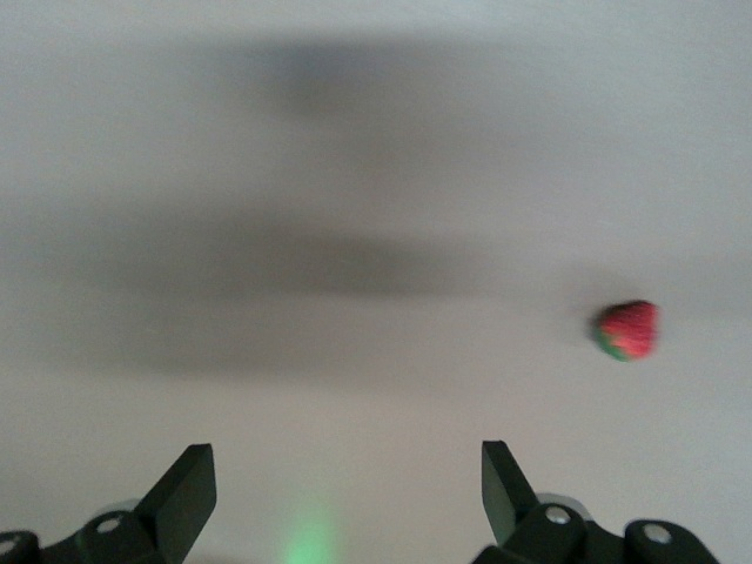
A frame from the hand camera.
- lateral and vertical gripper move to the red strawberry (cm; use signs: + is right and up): (16.1, 2.2)
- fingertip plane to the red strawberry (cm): 10.8
